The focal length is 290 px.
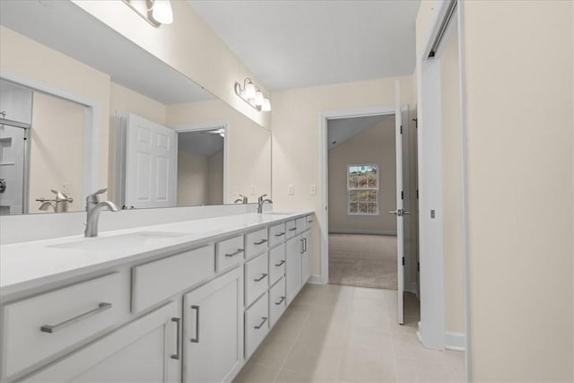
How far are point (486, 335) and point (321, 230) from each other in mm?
2452

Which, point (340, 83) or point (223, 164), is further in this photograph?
point (340, 83)

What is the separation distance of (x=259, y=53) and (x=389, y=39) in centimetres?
119

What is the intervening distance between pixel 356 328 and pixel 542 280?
5.68ft

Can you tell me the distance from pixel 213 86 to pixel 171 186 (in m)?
1.03

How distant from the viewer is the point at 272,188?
12.0ft

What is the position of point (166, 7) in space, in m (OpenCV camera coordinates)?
(-0.73, -1.11, 1.75)

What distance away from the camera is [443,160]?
194cm

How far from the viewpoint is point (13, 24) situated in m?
1.07

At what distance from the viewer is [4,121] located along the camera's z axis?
1.03 metres

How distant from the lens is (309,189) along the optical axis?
348cm

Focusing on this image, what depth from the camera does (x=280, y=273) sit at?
2.14 metres

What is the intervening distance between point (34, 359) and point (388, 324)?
2.27 metres

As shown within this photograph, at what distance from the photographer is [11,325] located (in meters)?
0.55

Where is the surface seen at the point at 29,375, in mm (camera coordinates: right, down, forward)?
(-522, 373, 588)

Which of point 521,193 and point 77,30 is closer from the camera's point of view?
point 521,193

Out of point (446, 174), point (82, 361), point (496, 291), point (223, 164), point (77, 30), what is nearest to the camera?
point (82, 361)

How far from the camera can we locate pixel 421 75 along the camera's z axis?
1.98 meters

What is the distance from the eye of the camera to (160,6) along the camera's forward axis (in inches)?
67.8

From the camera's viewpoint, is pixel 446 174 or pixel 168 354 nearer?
pixel 168 354

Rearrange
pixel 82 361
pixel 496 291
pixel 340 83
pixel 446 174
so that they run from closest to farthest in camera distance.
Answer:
1. pixel 82 361
2. pixel 496 291
3. pixel 446 174
4. pixel 340 83

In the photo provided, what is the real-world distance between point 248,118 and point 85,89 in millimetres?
1840

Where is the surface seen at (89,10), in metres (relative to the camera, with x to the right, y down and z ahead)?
(-0.92, -0.84, 1.35)
